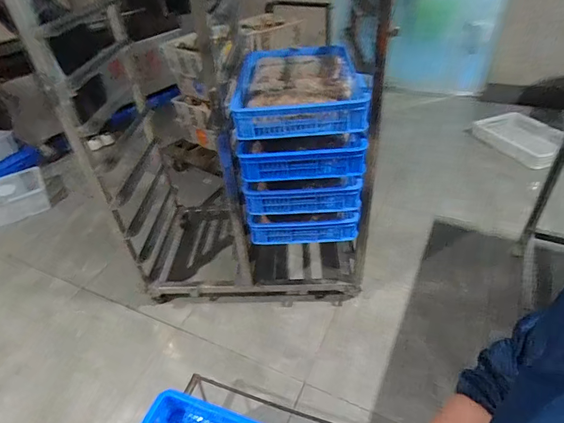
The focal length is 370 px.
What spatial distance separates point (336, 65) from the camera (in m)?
1.32

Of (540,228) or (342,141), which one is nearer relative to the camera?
(342,141)

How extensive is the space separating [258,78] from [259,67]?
0.167 feet

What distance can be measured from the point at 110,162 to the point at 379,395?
4.127 ft

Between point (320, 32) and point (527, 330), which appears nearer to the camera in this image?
point (527, 330)

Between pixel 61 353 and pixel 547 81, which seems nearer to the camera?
pixel 61 353

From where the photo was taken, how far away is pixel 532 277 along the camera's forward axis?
152.5 centimetres

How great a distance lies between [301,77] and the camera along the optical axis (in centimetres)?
125.4

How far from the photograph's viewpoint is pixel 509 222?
1911mm

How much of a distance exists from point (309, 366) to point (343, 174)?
2.484ft

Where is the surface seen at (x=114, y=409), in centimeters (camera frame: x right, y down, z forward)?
(-60.2, 71.2, 133.4)

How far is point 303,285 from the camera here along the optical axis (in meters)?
1.57

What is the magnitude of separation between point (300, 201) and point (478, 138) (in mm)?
1513

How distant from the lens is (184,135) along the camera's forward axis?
2407 mm

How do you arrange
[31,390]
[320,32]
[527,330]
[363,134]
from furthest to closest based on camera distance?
[320,32], [31,390], [363,134], [527,330]

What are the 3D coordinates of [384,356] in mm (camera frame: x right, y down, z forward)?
(392, 553, 1422)

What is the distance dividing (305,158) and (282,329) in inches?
30.39

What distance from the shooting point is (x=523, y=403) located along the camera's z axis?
23.1cm

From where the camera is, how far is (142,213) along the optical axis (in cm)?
162.9

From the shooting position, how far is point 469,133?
7.275ft

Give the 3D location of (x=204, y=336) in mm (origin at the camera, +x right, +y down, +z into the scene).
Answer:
(-320, 520, 1547)

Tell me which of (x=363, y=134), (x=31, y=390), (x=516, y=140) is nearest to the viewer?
(x=363, y=134)

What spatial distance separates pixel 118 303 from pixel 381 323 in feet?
3.81
